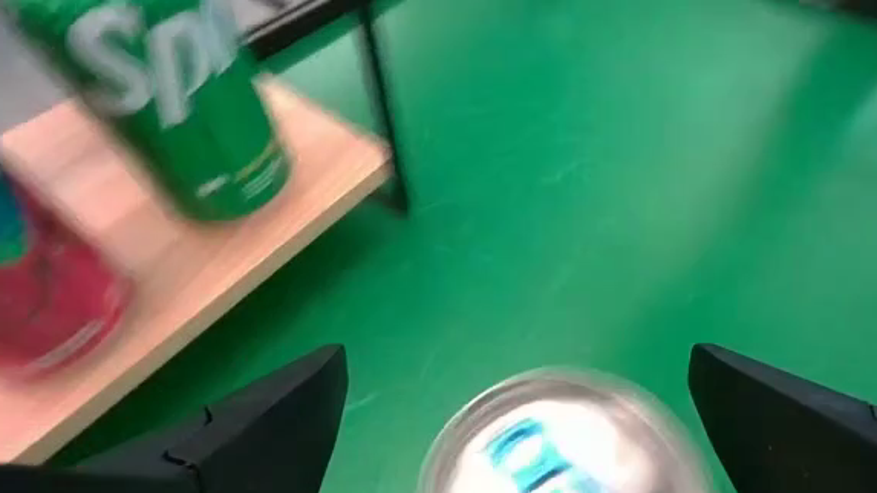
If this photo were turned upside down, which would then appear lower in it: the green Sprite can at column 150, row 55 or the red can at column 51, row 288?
the green Sprite can

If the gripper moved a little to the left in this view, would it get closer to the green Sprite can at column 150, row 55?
yes

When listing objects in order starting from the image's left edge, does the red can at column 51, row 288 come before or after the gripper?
before

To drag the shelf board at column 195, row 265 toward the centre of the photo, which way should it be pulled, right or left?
right

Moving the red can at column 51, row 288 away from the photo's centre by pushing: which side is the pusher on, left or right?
right

